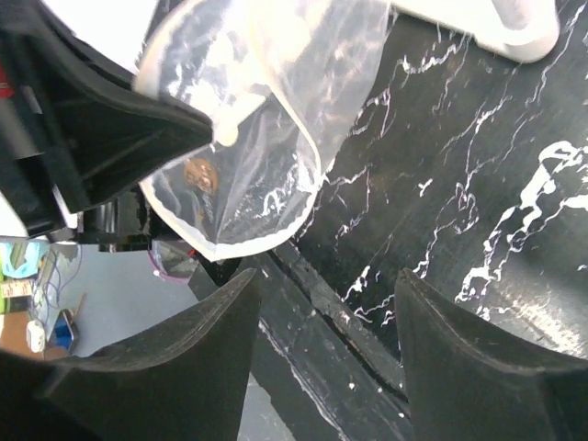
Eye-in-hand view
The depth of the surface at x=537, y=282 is 10.4 inches.
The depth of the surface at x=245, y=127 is 9.6 inches.
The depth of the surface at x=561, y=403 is 1.7 inches.
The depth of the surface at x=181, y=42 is 7.6 inches.
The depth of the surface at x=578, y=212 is 9.8 inches.
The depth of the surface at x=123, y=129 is 7.8 inches.
